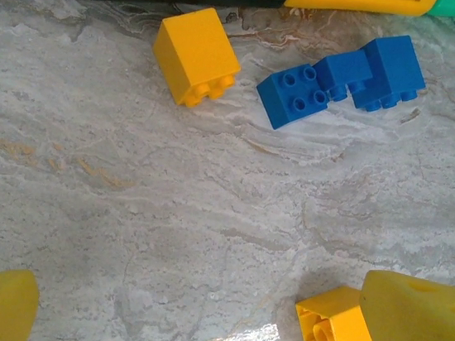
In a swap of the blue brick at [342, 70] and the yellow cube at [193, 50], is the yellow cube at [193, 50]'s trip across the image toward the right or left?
Right
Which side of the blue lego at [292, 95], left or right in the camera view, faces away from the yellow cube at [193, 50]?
Right
